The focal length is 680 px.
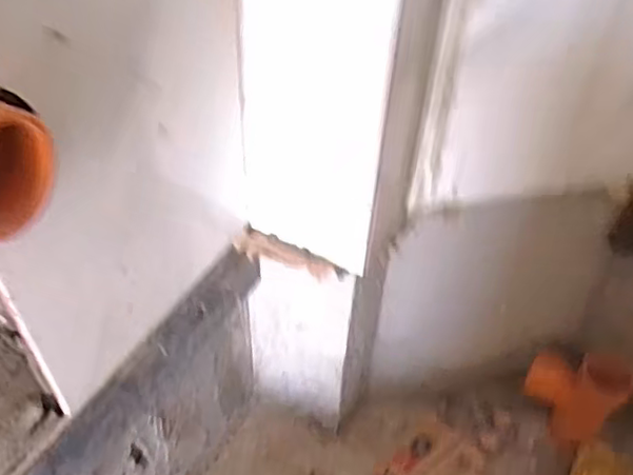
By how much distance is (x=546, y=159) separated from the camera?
0.67 metres

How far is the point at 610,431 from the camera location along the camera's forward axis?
90.3 cm

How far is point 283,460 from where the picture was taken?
2.860ft

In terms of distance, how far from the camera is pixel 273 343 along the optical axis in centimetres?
81.9

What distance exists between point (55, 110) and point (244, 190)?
0.27m

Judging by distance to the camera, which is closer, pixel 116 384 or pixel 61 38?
pixel 61 38

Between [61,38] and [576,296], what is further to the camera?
[576,296]

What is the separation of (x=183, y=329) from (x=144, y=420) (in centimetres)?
11.6

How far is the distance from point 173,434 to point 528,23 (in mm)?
533

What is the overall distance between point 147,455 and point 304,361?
0.22 metres

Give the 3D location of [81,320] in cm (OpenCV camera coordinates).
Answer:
(-16.9, 6.1, 47.1)

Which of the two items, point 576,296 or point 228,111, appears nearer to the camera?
point 228,111

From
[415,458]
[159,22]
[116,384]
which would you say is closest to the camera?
[159,22]

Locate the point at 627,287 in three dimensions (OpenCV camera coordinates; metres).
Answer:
(0.375, 0.066, 0.850)

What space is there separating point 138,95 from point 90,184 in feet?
0.21

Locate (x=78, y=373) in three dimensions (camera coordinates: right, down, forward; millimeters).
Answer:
(-183, 105, 498)

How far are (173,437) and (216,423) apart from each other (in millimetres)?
109

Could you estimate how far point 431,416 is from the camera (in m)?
0.94

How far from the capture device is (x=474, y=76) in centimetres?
57.9

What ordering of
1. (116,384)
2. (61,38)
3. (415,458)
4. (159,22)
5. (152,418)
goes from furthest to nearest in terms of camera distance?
(415,458) > (152,418) > (116,384) > (159,22) > (61,38)

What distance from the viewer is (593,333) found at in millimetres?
898

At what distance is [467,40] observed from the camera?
1.812ft

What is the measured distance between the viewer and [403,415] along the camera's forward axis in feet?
3.06
